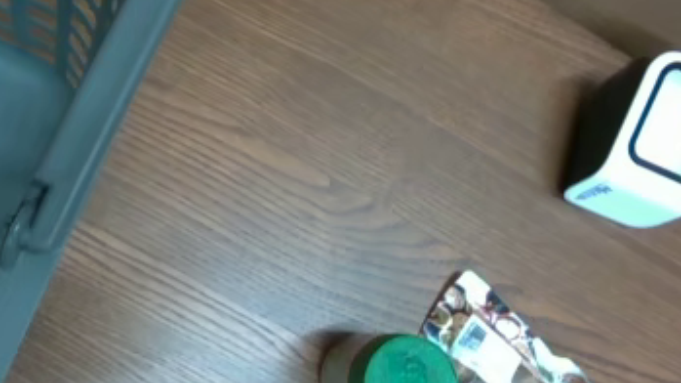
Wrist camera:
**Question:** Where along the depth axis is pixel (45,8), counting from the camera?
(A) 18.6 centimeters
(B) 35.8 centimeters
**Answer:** B

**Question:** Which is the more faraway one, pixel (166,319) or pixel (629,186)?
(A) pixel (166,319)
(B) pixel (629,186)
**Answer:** B

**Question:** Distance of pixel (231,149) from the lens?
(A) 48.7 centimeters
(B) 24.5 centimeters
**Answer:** A

